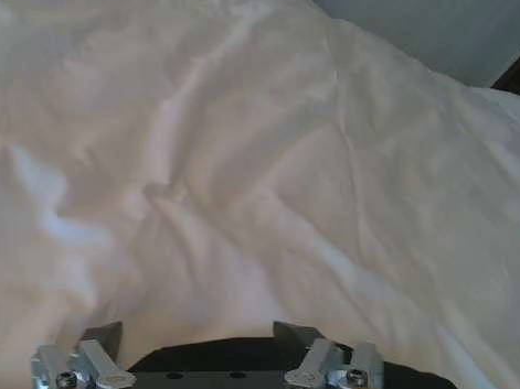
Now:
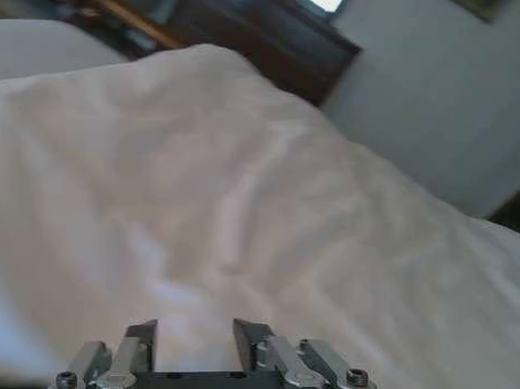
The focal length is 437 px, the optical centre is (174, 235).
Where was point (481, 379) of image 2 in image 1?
[474, 272]
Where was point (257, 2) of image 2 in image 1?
out of view
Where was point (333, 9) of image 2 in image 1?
out of view
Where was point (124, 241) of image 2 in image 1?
[8, 177]
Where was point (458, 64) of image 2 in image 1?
out of view
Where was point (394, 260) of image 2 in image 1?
[376, 149]
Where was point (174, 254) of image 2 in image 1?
[82, 182]
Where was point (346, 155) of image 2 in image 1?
[324, 35]
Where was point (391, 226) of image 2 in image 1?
[375, 110]
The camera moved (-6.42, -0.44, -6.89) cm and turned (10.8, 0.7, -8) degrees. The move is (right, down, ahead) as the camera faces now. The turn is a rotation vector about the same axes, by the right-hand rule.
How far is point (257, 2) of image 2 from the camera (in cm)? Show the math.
Match in image 1: out of view, so can't triangulate
Depth by eye ~ 259.3 cm
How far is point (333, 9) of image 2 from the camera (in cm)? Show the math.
Match in image 1: out of view, so can't triangulate
Depth by eye ~ 287.9 cm
